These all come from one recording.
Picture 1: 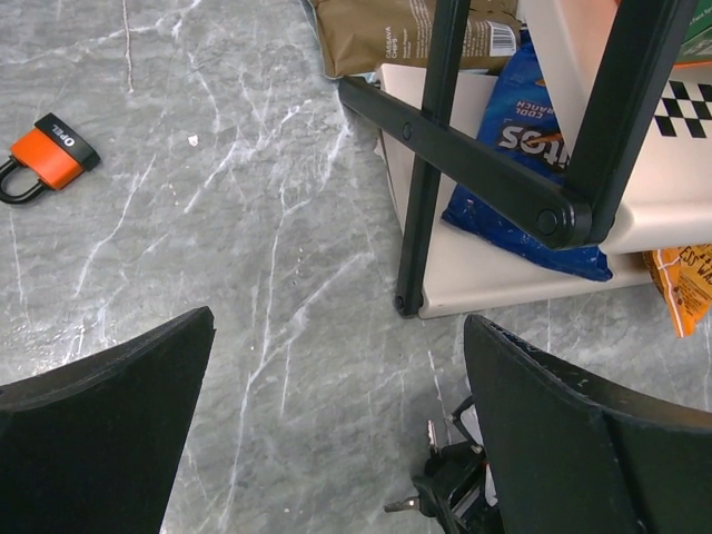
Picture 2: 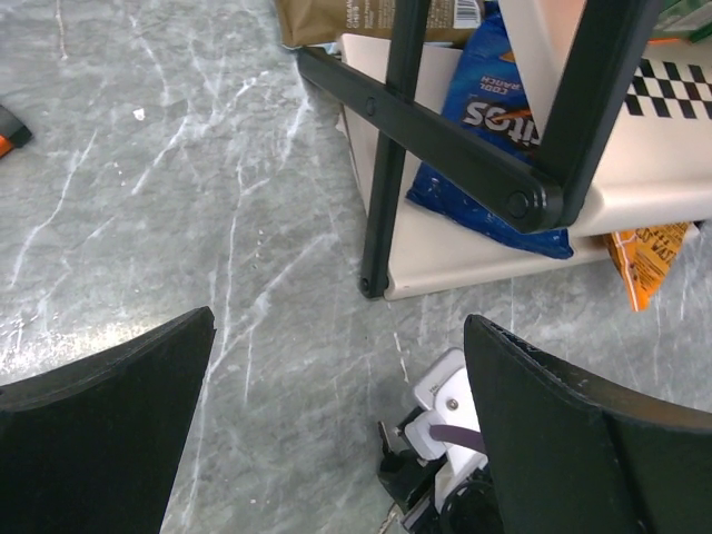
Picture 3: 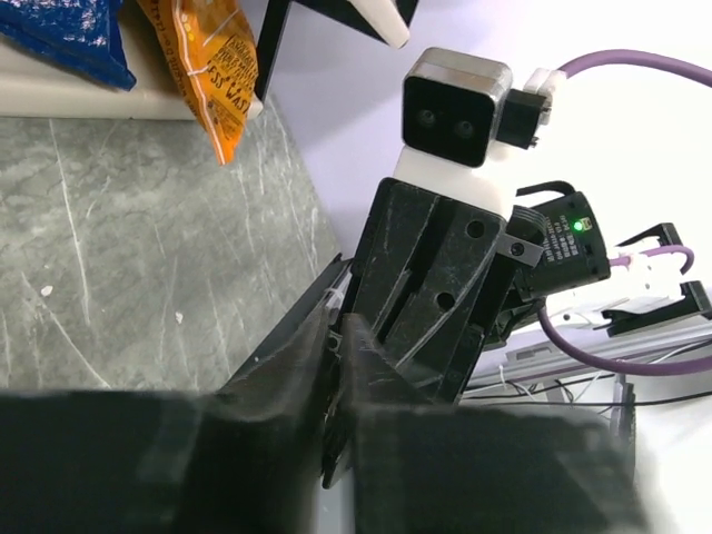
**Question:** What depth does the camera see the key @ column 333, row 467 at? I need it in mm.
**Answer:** It's about 141 millimetres away.

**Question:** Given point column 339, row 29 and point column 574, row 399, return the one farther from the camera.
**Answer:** Looks like point column 574, row 399.

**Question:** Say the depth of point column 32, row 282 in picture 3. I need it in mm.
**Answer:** About 253 millimetres from the camera.

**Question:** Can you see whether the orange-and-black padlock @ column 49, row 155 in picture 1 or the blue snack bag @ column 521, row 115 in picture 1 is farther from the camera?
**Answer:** The blue snack bag, I'd say.

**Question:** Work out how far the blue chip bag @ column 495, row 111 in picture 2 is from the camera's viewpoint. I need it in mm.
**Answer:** About 409 millimetres from the camera.

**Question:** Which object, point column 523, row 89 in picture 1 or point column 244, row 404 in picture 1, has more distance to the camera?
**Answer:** It would be point column 523, row 89 in picture 1.

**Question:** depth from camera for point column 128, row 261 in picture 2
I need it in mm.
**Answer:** About 324 millimetres from the camera.

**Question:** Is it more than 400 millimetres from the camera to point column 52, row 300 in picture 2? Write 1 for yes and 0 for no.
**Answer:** 0

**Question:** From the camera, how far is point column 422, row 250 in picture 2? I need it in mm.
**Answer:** 392 millimetres from the camera.

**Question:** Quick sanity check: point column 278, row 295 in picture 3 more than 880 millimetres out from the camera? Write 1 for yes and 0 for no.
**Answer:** 0

